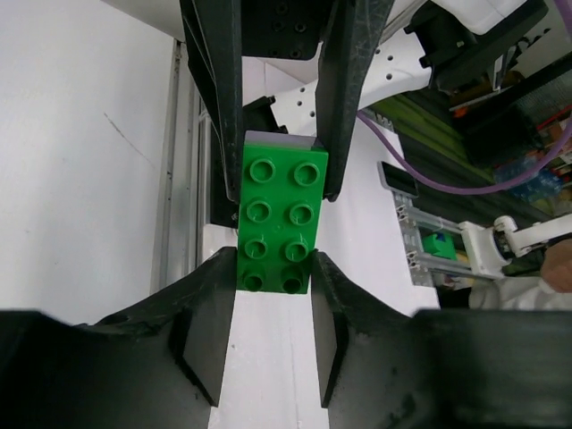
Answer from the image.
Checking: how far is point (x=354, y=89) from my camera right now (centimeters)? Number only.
12.4
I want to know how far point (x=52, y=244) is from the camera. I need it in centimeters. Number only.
38.6
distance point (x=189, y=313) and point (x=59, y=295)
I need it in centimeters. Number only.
37.1
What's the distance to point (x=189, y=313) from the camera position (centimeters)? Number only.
7.9
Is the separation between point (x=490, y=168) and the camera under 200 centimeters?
no
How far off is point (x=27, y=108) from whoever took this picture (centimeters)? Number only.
42.3
